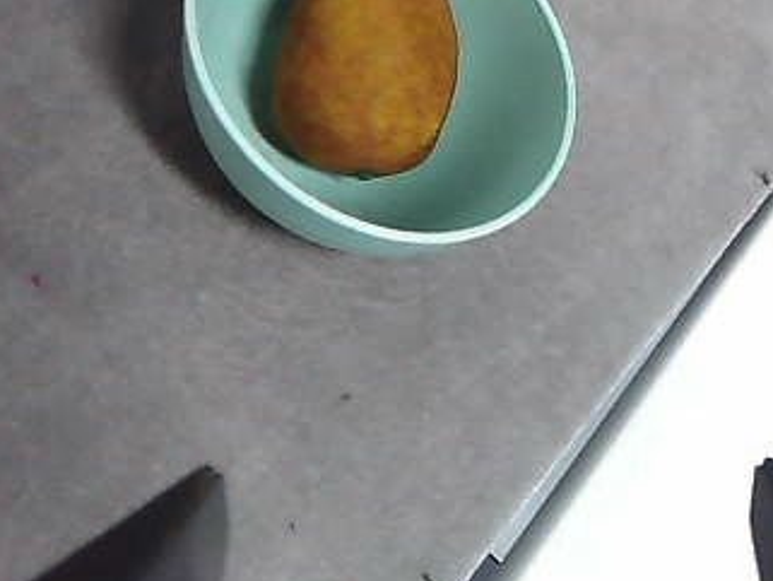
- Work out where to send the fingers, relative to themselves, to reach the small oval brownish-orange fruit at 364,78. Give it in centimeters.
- Left: 3.8 centimetres, then up: 0.1 centimetres, then forward: 21.0 centimetres
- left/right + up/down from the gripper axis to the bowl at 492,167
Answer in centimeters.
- Left: 0.1 centimetres, then down: 3.1 centimetres
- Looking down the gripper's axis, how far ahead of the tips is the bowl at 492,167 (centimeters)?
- 22.4 centimetres
